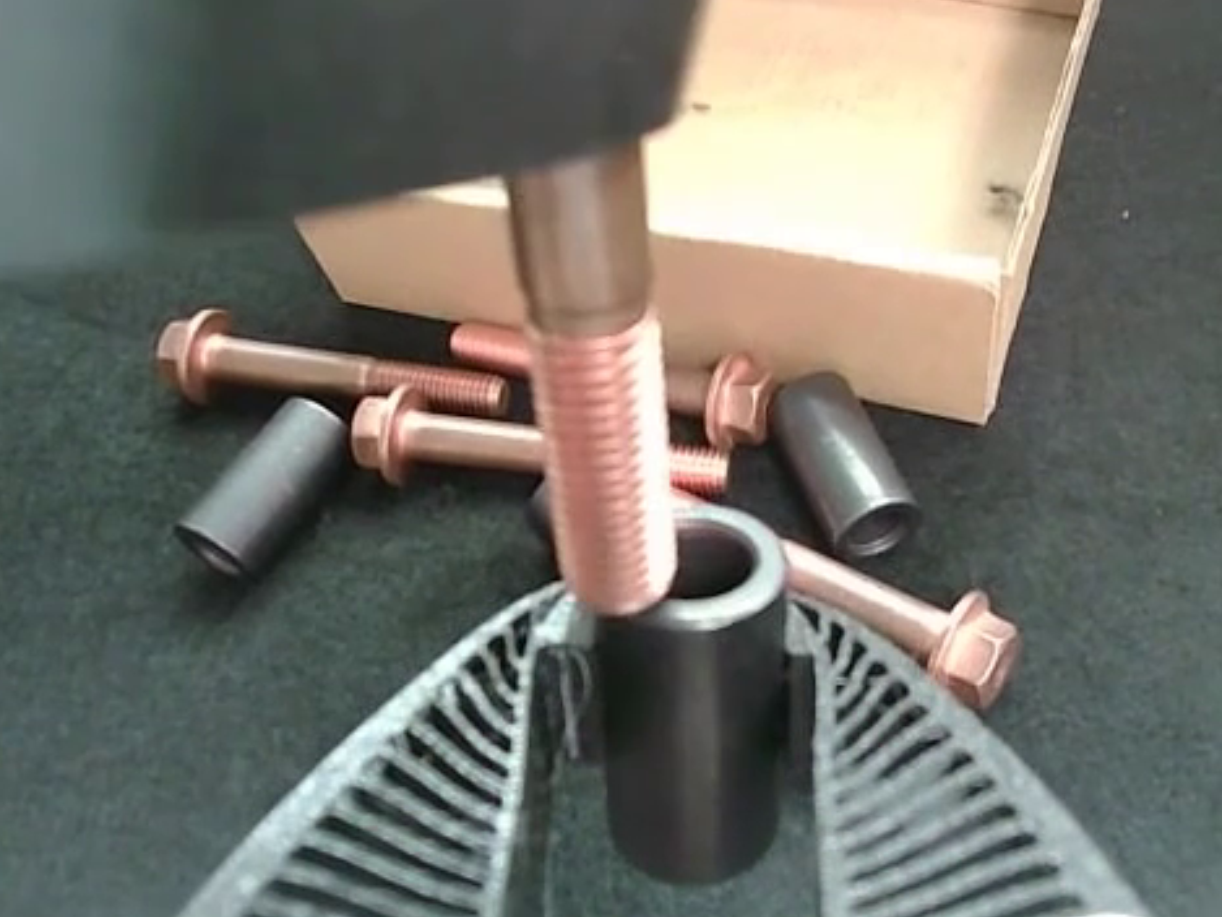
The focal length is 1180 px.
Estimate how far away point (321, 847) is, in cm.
8.8
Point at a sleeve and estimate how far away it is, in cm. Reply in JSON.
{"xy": [686, 761], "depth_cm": 11.5}
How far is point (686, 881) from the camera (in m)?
0.124
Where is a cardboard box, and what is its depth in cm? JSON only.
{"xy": [759, 308], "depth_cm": 23.1}
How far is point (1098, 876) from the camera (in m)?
0.087
